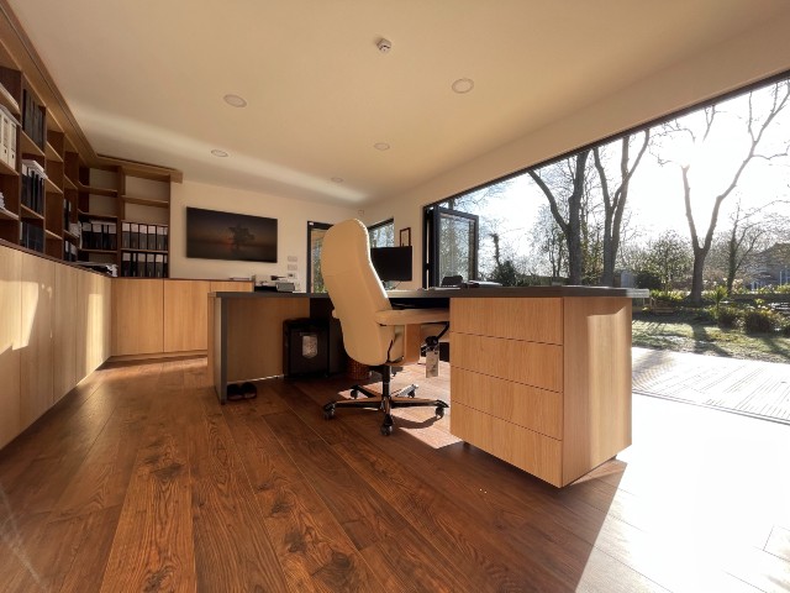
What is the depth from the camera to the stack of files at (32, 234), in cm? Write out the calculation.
Opposite edges: (32, 222), (32, 250)
Real size across the view ≈ 20.5 cm
Size in the image = 250 − 222 = 28 px
Focal length ≈ 310 px
Depth = focal length × real size ÷ size in the image = 310 × 20.5 ÷ 28 = 227.0 cm
